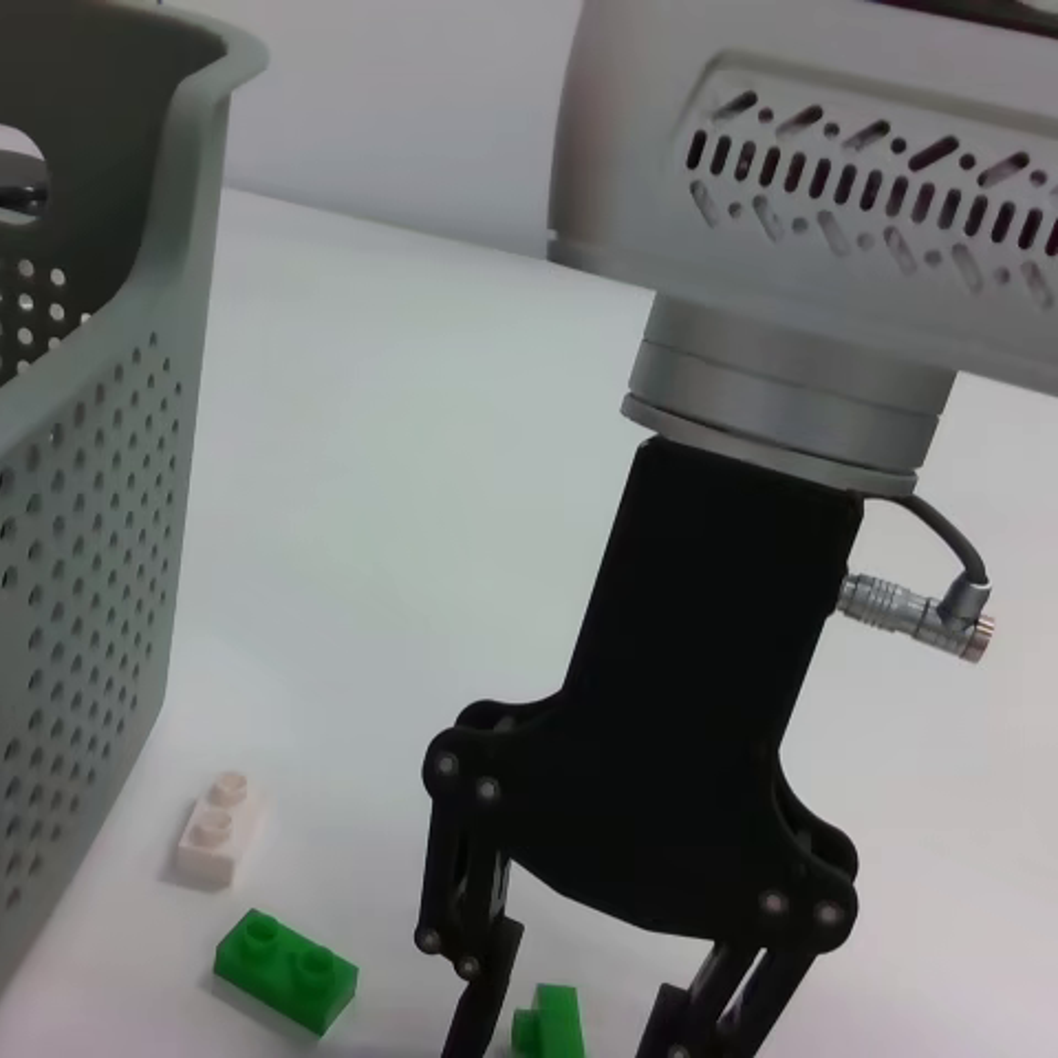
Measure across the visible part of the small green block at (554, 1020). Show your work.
True size ≈ 1.5 cm
Edges: (512, 1020), (580, 1020)
Apparent size = 580 - 512 = 68 px
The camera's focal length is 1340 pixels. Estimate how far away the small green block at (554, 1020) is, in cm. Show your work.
Distance from the camera = focal length * true size / apparent size = 1340 * 1.5 / 68 = 29.6 cm
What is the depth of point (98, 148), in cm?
35.1
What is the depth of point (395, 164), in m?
0.815
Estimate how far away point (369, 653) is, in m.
0.441
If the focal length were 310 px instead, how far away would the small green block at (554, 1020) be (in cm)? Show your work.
Distance from the camera = focal length * true size / apparent size = 310 * 1.5 / 68 = 6.8 cm
